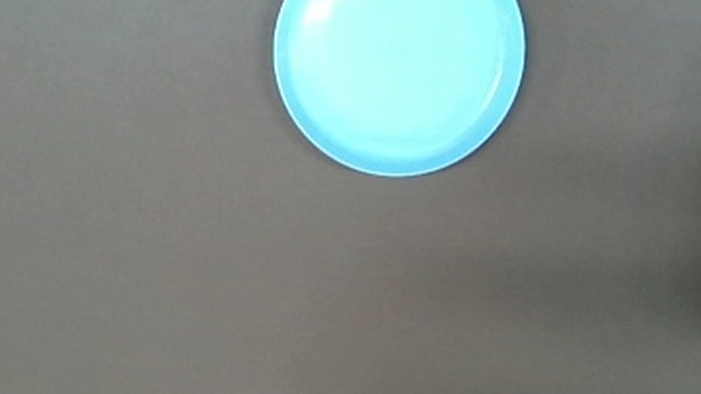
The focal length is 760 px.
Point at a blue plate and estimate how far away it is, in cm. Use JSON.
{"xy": [402, 45], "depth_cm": 57.1}
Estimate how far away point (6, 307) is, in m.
0.643
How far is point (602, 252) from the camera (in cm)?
59.2
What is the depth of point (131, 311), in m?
0.634
